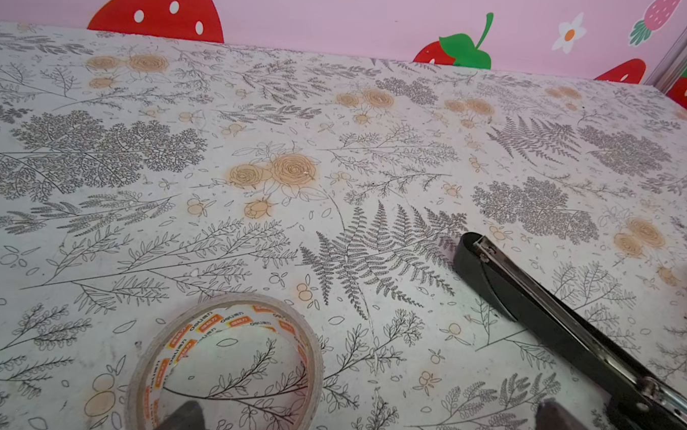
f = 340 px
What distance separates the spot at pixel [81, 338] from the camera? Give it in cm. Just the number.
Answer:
20.3
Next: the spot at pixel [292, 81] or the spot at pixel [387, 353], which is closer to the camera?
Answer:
spot at pixel [387, 353]
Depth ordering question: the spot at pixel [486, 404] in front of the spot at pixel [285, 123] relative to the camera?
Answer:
yes
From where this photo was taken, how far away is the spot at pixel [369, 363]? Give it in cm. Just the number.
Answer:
21.0
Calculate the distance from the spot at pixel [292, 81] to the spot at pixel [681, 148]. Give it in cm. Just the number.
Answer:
58.2
